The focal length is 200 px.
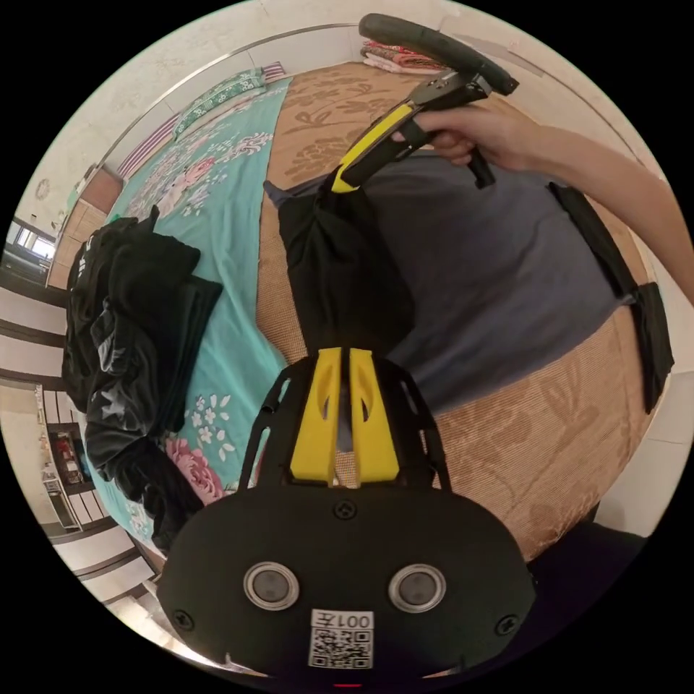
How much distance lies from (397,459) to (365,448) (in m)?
0.012

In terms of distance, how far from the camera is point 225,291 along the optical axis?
0.744 ft

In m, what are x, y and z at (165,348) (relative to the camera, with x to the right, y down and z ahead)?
(-0.212, -0.005, 0.179)

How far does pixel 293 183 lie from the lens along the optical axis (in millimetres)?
243

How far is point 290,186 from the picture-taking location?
24.3 cm

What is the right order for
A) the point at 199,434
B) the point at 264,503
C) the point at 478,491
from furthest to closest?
the point at 199,434 → the point at 478,491 → the point at 264,503

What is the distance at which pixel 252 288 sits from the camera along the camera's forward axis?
0.727 ft

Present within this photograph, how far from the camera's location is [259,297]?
22.2 centimetres

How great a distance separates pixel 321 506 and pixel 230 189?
1.418 feet

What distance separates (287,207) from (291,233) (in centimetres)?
4.9

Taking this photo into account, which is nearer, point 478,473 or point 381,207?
point 478,473

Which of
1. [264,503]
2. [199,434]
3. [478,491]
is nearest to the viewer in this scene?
[264,503]

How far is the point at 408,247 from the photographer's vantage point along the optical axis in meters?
0.200

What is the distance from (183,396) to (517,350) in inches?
15.68

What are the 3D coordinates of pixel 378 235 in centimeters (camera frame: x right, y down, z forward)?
(3.2, -13.0, 20.3)

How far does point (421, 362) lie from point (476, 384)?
2.41 inches

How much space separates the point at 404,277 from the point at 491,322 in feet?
0.336

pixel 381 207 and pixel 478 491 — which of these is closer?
pixel 478 491

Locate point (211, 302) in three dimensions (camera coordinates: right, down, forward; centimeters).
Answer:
(-17.4, -6.3, 21.9)

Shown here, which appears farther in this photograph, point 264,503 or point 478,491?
point 478,491

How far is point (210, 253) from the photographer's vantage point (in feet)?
0.784

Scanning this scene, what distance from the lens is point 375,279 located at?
0.647 feet

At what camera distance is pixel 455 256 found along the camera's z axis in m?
0.192
